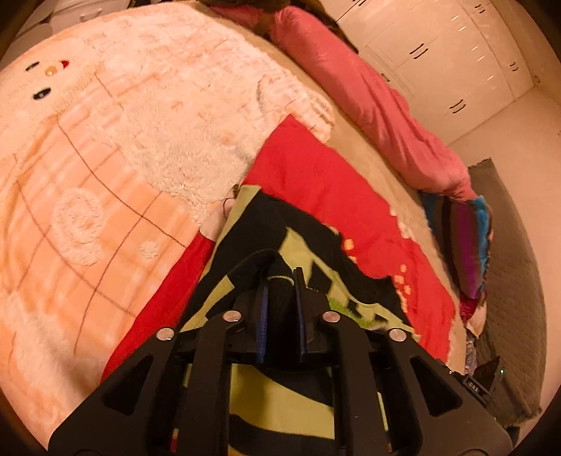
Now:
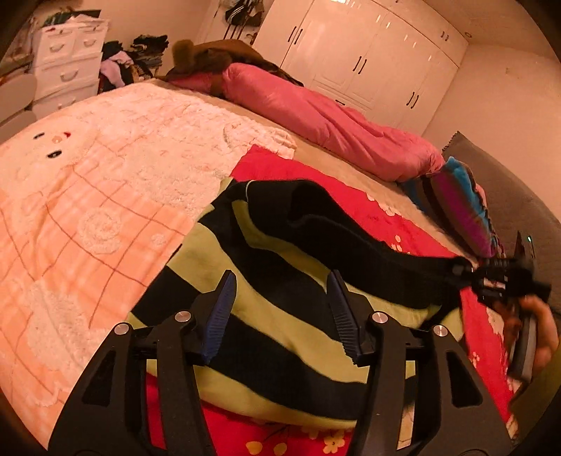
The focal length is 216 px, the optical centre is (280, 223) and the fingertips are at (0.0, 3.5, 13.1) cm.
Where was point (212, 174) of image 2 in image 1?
[231, 150]
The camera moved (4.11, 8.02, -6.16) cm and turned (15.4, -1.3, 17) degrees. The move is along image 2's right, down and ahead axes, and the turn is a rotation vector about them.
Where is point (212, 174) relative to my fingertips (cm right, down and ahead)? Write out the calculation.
In image 1: (231, 150)
Lens distortion: small
With the camera's turn undone = (231, 150) rotated by (-15.4, 1.3, -17) degrees = (228, 226)
Disparity in y = 226 - 174 = 52 px
Pixels from centre = 226 - 223 = 3 px
Depth = (focal length × move down - pixels from centre × move ahead) / disparity = (216 × 8.02 - 3 × (-6.16)) / 52 = (1732.32 - (-18.48)) / 52 = 1750.8 / 52 = 33.7 cm
Right of the camera ≈ -11.2 cm
Down from the camera ≈ -8.1 cm
Offset = (right, down, depth) - fingertips = (-11.2, -8.1, 33.7) - (0.0, 3.5, 13.1) = (-11.2, -11.6, 20.6) cm
Between the fingers? no
